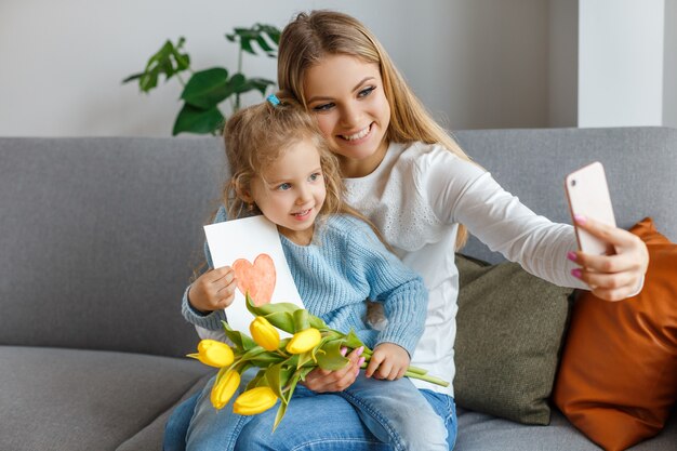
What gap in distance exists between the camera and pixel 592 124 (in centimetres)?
230

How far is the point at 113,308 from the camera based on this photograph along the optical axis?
2.10m

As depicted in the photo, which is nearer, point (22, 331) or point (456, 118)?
point (22, 331)

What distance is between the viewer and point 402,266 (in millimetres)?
1369

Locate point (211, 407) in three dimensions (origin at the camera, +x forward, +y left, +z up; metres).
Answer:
(1.32, 0.22, -0.31)

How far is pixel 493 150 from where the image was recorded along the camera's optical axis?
6.12 ft

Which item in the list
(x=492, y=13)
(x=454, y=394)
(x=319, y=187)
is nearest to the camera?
(x=319, y=187)

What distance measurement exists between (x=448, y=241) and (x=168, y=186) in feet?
3.02

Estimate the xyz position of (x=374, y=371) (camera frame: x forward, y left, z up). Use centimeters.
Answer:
(125, -6, -24)

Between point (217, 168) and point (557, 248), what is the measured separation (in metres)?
1.18

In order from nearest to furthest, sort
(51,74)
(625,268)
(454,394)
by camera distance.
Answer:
1. (625,268)
2. (454,394)
3. (51,74)

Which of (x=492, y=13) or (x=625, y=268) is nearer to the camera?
(x=625, y=268)

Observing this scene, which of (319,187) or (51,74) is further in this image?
(51,74)

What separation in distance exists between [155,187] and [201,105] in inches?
24.5

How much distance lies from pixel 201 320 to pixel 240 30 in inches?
59.1

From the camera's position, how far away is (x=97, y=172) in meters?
2.15

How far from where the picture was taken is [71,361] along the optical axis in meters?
1.96

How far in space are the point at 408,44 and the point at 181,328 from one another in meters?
1.39

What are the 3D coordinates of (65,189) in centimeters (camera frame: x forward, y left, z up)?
(216, 77, 10)

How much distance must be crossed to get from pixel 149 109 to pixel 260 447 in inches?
87.3

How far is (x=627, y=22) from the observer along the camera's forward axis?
218 centimetres

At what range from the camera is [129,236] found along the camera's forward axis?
6.89 ft

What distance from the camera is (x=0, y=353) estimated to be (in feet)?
6.68
